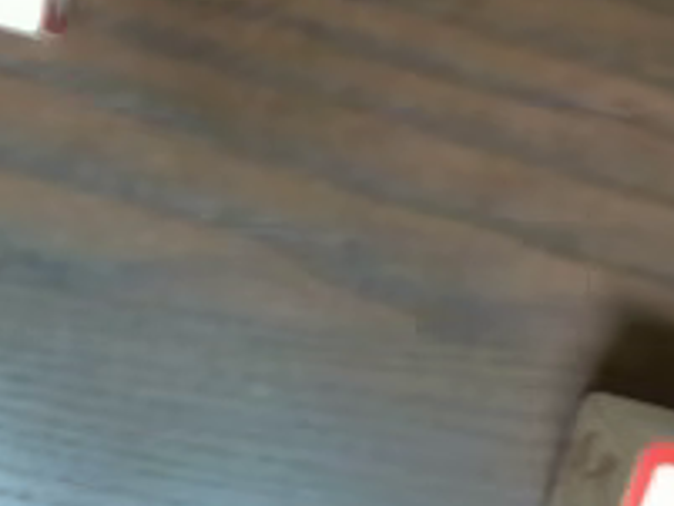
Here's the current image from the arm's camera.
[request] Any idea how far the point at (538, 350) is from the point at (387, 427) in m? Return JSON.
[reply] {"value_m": 0.033}
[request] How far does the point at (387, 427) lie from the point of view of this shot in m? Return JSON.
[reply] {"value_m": 0.215}
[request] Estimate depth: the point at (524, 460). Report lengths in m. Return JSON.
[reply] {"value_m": 0.220}
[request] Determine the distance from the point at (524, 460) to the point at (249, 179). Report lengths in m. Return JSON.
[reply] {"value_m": 0.078}
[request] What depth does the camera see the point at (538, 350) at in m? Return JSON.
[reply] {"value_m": 0.217}
